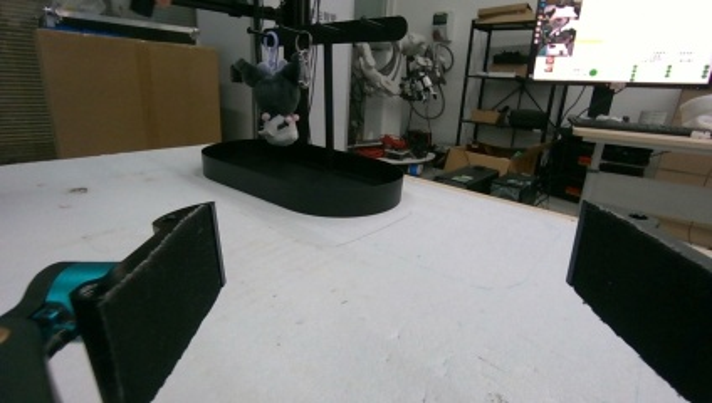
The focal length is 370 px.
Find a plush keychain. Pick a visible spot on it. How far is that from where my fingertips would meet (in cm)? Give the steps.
Where the fingertips would meet: at (384, 229), depth ≈ 11.2 cm
Plush keychain: at (272, 78), depth ≈ 51.0 cm
Ahead = object depth − fingertip depth = 51.0 − 11.2 = 39.8 cm
Right of the fingertips ≈ -12.4 cm
Down from the fingertips ≈ -18.2 cm
Total distance = √(ahead² + right² + down²) = √(39.8² + (-12.4)² + (-18.2)²) = 45.5 cm
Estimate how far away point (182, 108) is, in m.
1.719
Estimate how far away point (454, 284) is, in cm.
25.6
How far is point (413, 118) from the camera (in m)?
3.555
